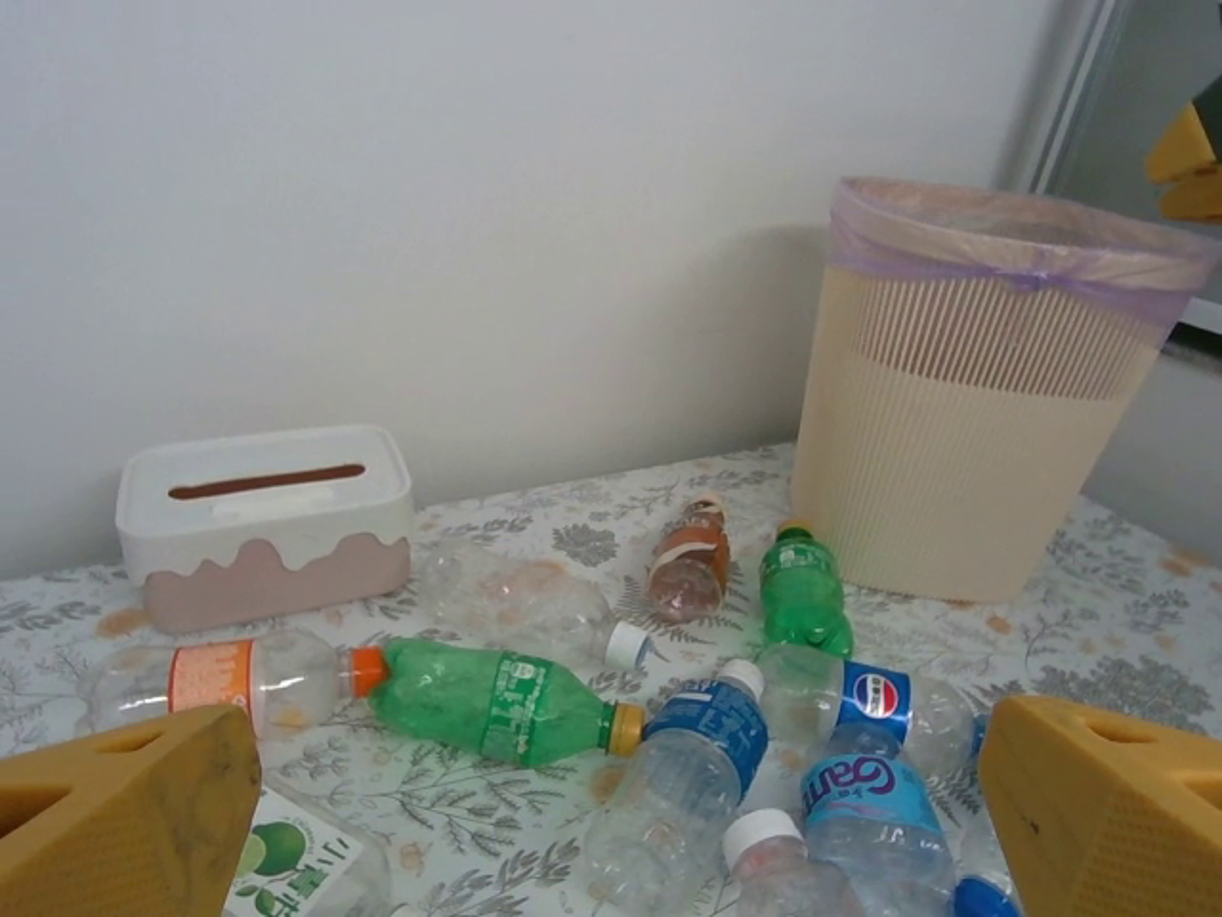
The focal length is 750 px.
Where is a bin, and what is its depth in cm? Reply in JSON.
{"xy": [993, 383], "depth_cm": 52.5}
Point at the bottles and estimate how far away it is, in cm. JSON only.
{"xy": [506, 698], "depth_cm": 42.7}
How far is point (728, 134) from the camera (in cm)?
71.2
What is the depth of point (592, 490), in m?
0.740
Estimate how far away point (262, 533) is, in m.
0.500
